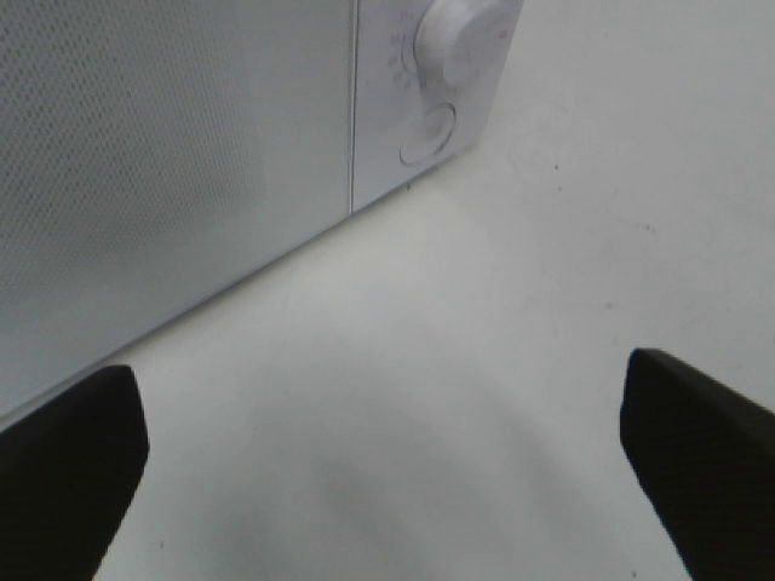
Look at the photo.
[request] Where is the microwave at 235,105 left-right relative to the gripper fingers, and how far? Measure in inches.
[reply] 2 in left
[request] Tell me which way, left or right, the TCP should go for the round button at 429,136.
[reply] right
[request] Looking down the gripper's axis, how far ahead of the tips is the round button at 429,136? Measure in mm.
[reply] 198 mm
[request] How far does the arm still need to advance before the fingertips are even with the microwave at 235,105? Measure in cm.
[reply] 11 cm
